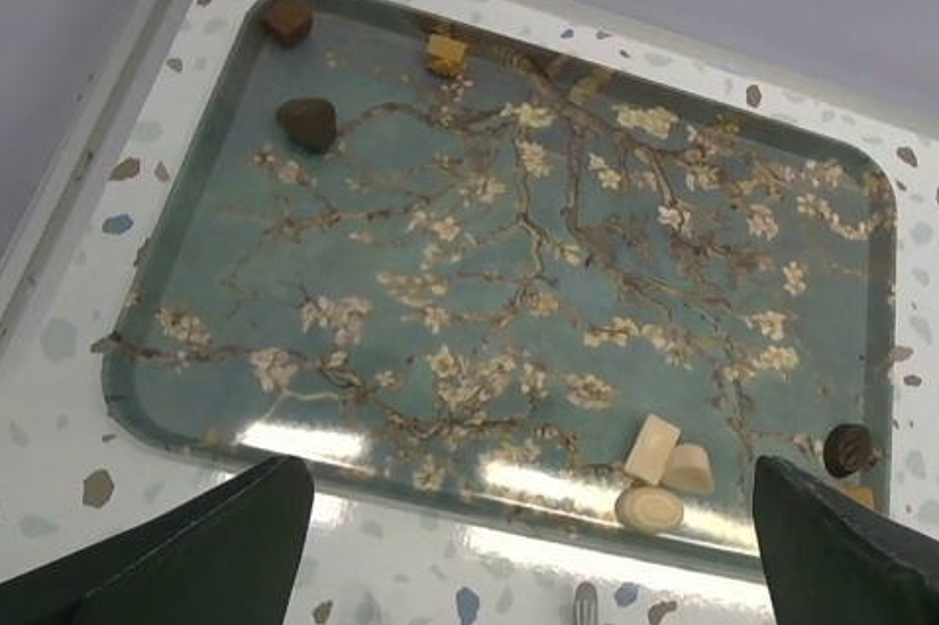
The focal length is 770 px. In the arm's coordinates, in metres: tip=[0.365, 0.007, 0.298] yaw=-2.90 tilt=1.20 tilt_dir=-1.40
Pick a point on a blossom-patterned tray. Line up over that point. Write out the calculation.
Blossom-patterned tray: pixel (539, 250)
Going straight down, the gripper lands at: (438, 571)
Gap right in the image ≈ 0.049 m
Gap up in the image ≈ 0.190 m
Image right, in the arm's axes = (cos(yaw), sin(yaw)) = (cos(-2.90), sin(-2.90)) = (-0.971, -0.239)
Image up, in the arm's axes = (-sin(yaw), cos(yaw)) = (0.239, -0.971)
Move = gap right × image right + gap up × image up = 0.049 × (-0.971, -0.239) + 0.190 × (0.239, -0.971) = (-0.002, -0.196) m
New position = tip + move = (0.365, 0.007) + (-0.002, -0.196) = (0.363, -0.189) m
Distance to move = √((-0.002)² + (-0.196)²) = 0.196 m
Lined up to begin with (within 0.02 m)? 0.196 ≥ 0.02, so no
